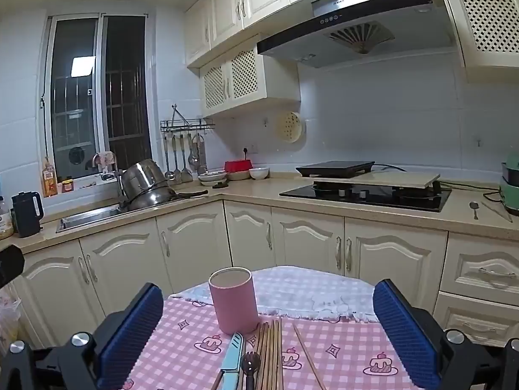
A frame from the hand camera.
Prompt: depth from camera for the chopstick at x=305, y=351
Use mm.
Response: Approximately 402 mm.

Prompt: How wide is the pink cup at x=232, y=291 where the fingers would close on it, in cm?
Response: Approximately 7.9 cm.

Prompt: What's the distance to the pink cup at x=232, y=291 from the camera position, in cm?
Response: Approximately 44.1 cm.

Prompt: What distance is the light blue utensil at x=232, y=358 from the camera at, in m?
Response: Approximately 0.391 m.

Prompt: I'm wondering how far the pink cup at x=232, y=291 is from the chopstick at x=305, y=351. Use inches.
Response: Approximately 6.5 in.

